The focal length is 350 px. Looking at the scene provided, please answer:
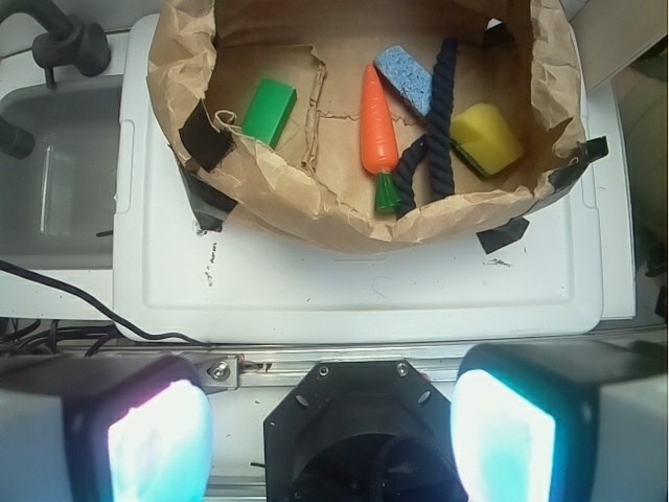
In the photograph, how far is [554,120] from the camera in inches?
7.41

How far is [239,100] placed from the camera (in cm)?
29.5

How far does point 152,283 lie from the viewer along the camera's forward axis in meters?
0.29

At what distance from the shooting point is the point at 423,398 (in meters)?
0.25

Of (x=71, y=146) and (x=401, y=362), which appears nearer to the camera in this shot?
(x=401, y=362)

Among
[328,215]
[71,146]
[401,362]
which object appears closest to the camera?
[328,215]

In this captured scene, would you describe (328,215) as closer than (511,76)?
Yes

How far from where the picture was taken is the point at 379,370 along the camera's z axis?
261mm

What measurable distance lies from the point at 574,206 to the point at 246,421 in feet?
1.10

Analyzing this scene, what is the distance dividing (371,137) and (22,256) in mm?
341

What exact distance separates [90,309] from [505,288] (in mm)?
356

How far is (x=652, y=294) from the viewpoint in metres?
0.28

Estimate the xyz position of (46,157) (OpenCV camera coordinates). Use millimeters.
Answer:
(-295, -107, 352)

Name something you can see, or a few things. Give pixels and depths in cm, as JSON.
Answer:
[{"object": "green block", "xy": [270, 110], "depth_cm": 28.0}, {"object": "grey bin", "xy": [52, 178], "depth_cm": 35.1}, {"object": "white lid", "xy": [366, 283], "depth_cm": 28.5}]

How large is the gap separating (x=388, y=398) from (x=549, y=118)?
0.21m

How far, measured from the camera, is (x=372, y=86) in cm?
28.1

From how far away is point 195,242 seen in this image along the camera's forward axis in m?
0.29

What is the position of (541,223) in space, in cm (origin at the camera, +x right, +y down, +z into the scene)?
(19.1, -2.8, 28.5)
